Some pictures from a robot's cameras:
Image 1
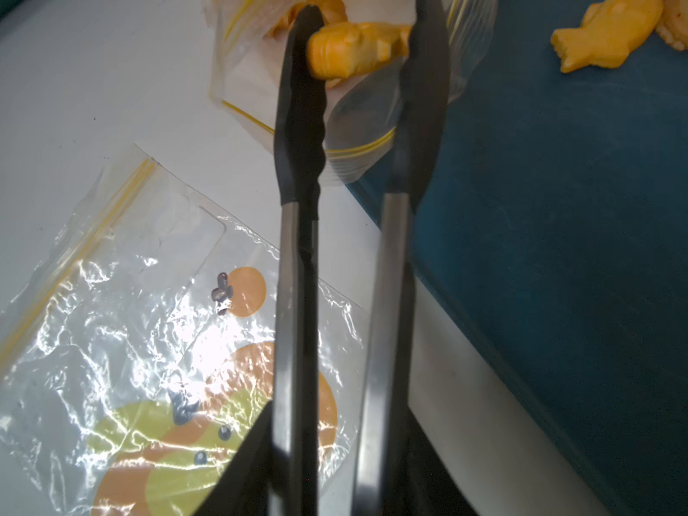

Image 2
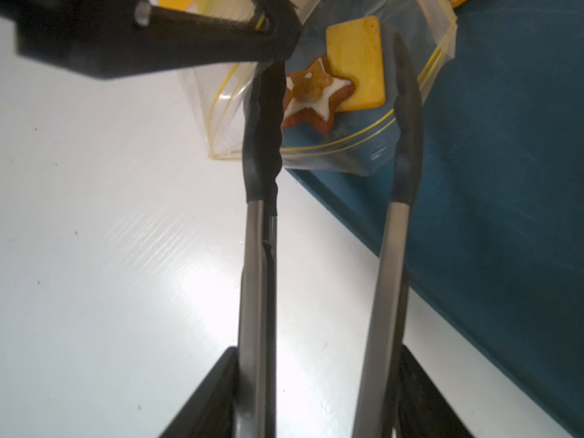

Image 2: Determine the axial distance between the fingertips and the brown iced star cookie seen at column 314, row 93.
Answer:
12.8 cm
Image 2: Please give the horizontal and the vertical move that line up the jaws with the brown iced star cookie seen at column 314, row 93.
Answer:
Right: 0.1 cm, up: 6.6 cm
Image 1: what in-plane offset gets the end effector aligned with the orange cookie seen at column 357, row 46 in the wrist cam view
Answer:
Right: 0.8 cm, up: 10.2 cm
